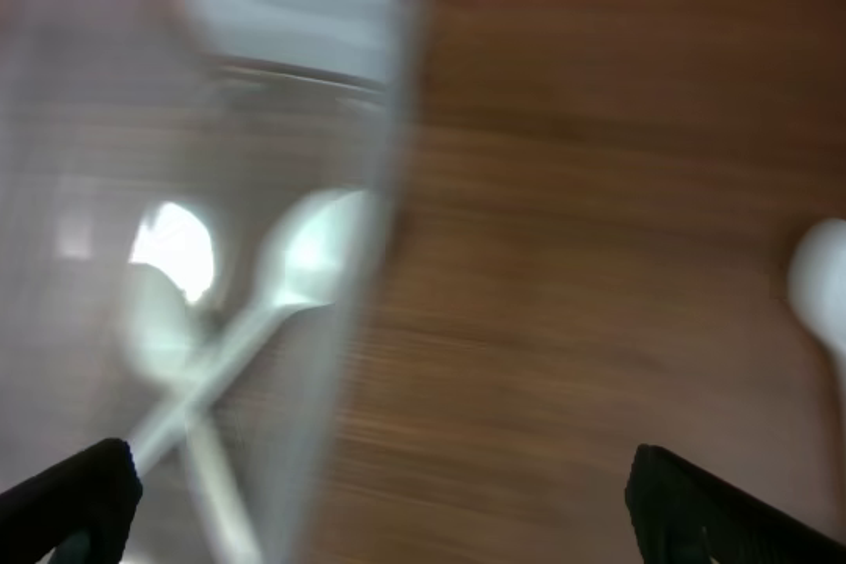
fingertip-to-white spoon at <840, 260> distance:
0.223 m.
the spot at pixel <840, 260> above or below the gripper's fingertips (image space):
Above.
